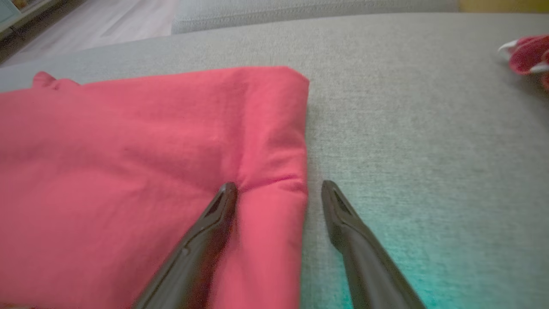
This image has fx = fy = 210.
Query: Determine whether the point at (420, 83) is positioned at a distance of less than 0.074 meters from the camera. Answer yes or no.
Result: No.
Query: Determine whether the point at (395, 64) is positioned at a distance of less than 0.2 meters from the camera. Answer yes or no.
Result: Yes.
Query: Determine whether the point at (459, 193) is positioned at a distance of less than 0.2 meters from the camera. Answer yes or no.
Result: Yes.
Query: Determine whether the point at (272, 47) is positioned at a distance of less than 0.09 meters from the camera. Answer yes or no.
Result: No.
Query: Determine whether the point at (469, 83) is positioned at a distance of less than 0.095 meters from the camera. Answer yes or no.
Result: No.
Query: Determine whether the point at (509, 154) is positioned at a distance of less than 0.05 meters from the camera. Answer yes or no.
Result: No.
